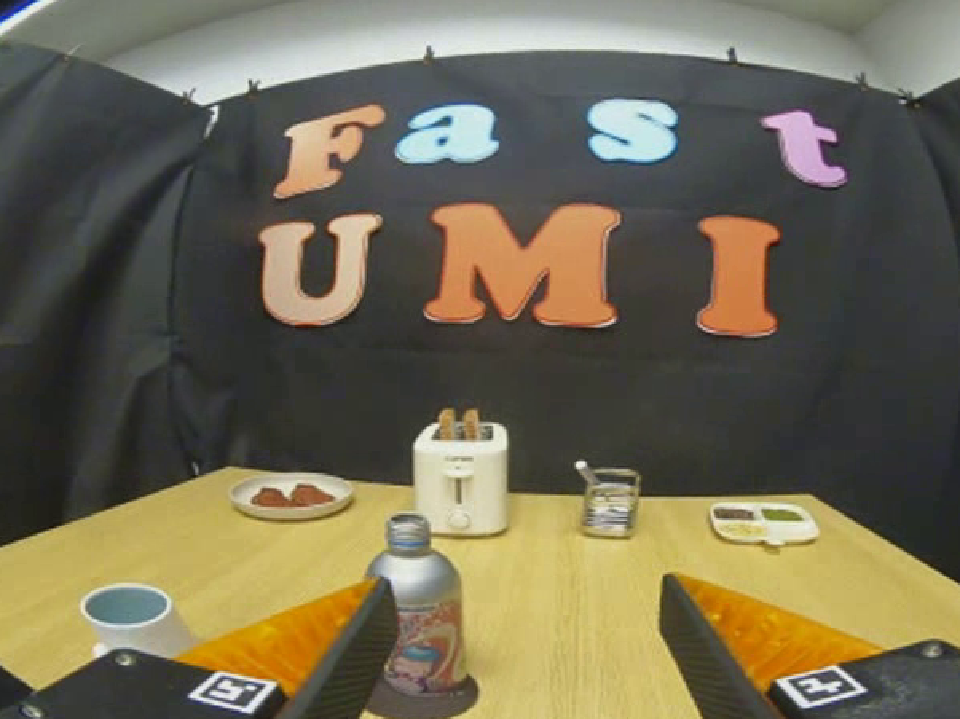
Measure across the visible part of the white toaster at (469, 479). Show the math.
True size ≈ 14.1 cm
Opposite edges: (413, 479), (507, 479)
Size in pixels = 507 - 413 = 94 px
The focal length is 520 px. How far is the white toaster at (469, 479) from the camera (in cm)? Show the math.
Depth = focal length × true size / size in pixels = 520 × 14.1 / 94 = 78.0 cm
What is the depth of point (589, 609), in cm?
52.9
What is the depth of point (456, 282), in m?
1.015
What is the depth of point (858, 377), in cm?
88.5
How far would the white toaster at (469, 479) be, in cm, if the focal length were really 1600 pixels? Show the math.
Depth = focal length × true size / size in pixels = 1600 × 14.1 / 94 = 240.0 cm
